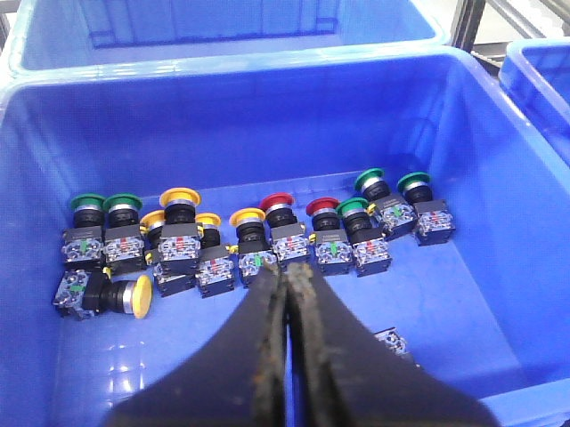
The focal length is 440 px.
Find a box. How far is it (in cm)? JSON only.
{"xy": [82, 37], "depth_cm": 62.7}
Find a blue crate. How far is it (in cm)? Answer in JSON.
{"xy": [477, 302], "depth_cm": 42.9}
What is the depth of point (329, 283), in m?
0.440
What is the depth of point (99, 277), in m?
0.397
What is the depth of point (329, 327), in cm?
8.1
